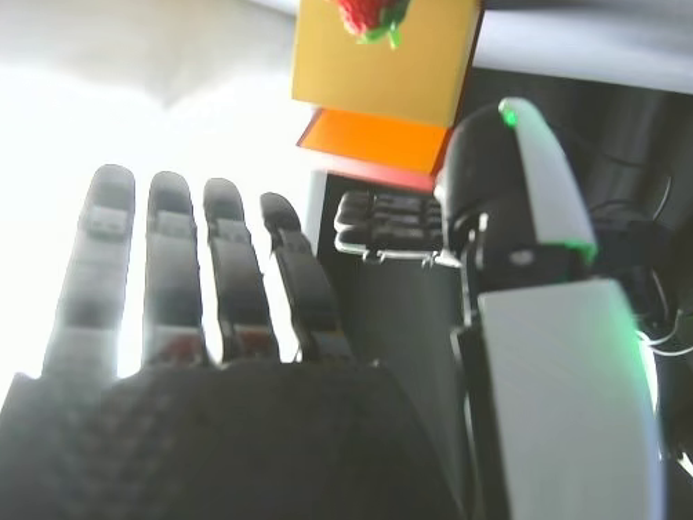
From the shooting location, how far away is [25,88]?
38.9 cm

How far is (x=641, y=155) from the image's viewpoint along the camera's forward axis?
2.406 feet

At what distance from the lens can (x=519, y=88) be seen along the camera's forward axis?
0.821 m

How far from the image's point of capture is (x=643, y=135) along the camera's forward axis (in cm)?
72.7

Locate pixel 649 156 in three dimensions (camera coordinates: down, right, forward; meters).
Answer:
(-0.166, 0.484, 0.727)

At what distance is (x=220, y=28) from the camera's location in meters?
0.526

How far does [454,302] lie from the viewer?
865mm

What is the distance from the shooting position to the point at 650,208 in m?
0.733

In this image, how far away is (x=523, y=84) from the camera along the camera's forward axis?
817mm

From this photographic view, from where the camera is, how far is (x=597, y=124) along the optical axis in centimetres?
76.4
